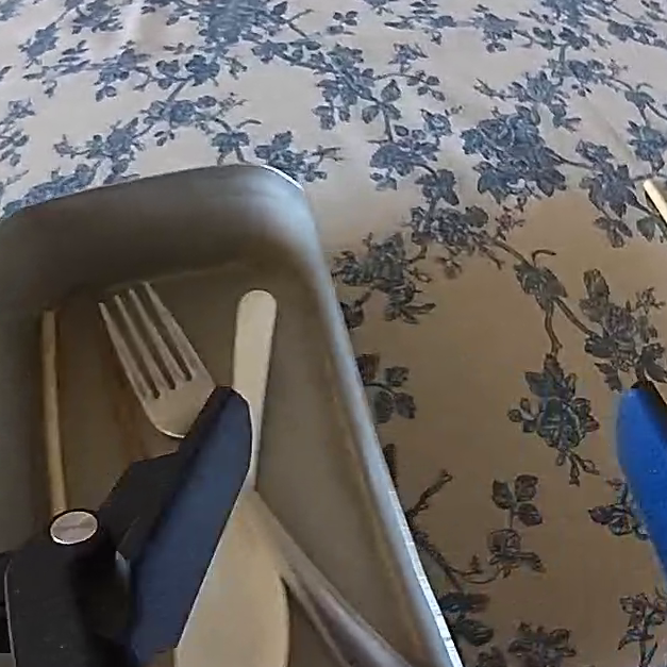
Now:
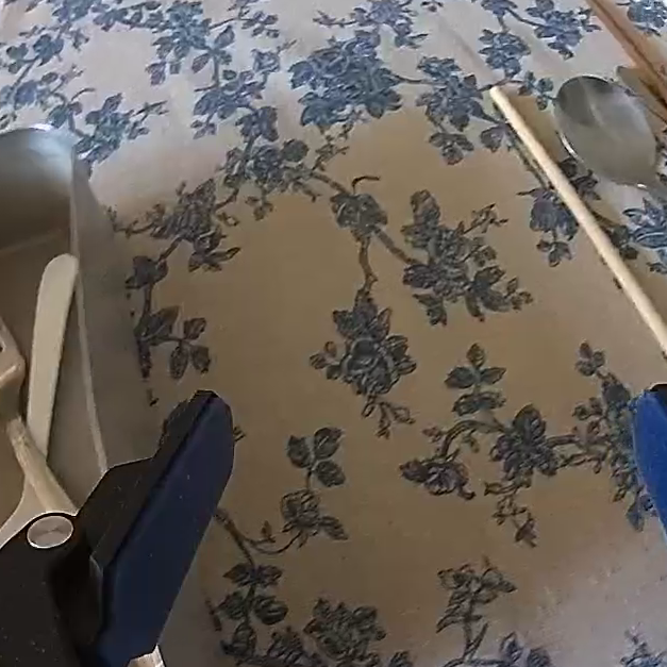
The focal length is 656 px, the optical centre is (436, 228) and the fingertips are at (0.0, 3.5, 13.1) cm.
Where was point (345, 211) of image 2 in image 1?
[529, 281]
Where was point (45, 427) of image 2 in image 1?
[251, 458]
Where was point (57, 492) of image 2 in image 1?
[272, 521]
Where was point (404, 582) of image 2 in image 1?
[592, 608]
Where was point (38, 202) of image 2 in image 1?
[236, 236]
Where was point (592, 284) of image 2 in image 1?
out of view
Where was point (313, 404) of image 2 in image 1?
[513, 453]
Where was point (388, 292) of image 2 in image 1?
[572, 358]
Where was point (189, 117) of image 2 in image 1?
[368, 168]
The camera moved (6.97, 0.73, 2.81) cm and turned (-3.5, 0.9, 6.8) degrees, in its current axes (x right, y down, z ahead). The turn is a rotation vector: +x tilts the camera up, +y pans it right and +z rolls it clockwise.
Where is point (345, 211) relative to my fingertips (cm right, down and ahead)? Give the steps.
Same point in image 1: (529, 281)
Lens distortion: small
Corrected for the turn = (529, 281) rotated by (3.5, -0.9, -6.8) degrees = (522, 230)
Parallax in x = 522 - 345 = 177 px
Pixels from centre = 522 - 436 = 86 px
Depth = (focal length * move right - pixels from centre * move ahead) / parallax = (656 * 6.97 - 86 * 2.81) / 177 = (4572.32 - 241.66) / 177 = 4330.66 / 177 = 24.5 cm
Right of the camera = (x - centre x) * depth / focal length = (345 - 436) * 24.5 / 656 = -3.4 cm
Down from the camera = (y - centre y) * depth / focal length = (211 - 228) * 24.5 / 656 = -0.6 cm
Offset = (right, down, depth) - fingertips = (-3.4, -0.6, 24.5) - (0.0, 3.5, 13.1) = (-3.4, -4.1, 11.4) cm
If I closed now, would that point be between the fingertips? no
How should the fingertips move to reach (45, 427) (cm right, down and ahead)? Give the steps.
Same point in image 1: (251, 458)
Lens distortion: too large to triangulate
Depth ~ 17.5 cm
Right of the camera ~ -12.5 cm
Down from the camera ~ 6.3 cm
Offset = (right, down, depth) - fingertips = (-12.5, 6.3, 17.5) - (0.0, 3.5, 13.1) = (-12.5, 2.8, 4.4) cm
If I closed now, would that point be between the fingertips? no
